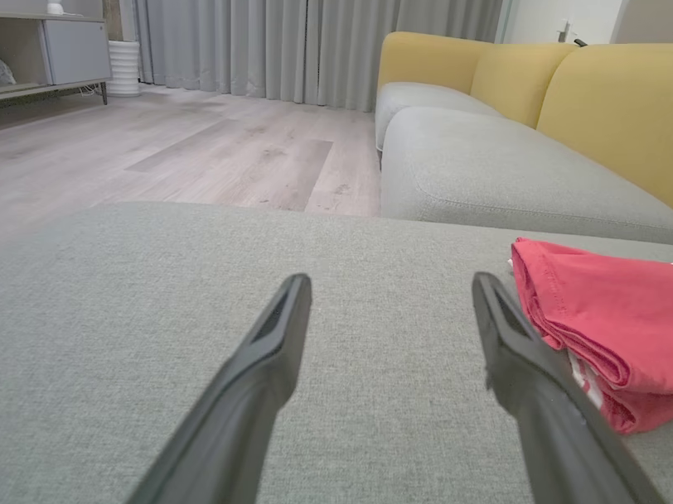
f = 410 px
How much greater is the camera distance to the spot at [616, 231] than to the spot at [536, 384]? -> Approx. 57.0 centimeters.
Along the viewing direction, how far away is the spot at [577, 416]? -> Approx. 6.0 centimeters.
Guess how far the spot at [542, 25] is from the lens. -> Approx. 221.7 centimeters.
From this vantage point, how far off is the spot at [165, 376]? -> Approx. 23.0 centimeters.
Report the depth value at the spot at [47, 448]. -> Approx. 19.2 centimeters.
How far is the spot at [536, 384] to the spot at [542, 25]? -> Approx. 279.9 centimeters.
